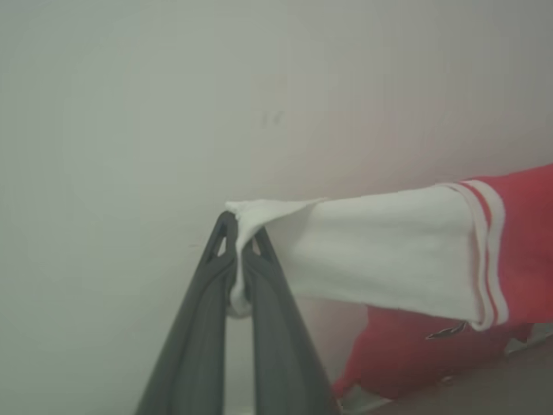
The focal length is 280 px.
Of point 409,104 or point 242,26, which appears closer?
point 242,26

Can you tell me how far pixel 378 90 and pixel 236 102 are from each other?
132 mm

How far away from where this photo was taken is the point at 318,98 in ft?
0.853

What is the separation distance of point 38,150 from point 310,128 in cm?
25.5

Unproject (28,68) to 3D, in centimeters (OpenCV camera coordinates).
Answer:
(-21.2, -11.9, 21.1)

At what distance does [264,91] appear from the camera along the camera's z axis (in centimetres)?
24.9

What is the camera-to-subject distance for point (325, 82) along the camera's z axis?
0.256 m

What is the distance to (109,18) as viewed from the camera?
0.684 feet

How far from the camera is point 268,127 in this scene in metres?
0.261

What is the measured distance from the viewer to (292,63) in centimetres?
24.5

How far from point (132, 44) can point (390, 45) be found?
0.733 ft

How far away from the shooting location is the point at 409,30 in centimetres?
24.9

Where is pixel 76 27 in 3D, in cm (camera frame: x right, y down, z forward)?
(-16.4, -14.8, 20.7)

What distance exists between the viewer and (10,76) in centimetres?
21.1

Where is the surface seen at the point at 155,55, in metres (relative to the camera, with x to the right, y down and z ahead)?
(-0.102, -0.130, 0.225)

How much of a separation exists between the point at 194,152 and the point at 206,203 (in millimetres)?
51

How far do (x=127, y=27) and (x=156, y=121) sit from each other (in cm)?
7.9

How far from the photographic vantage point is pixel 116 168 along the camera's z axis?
249 mm

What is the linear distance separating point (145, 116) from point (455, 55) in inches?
11.45
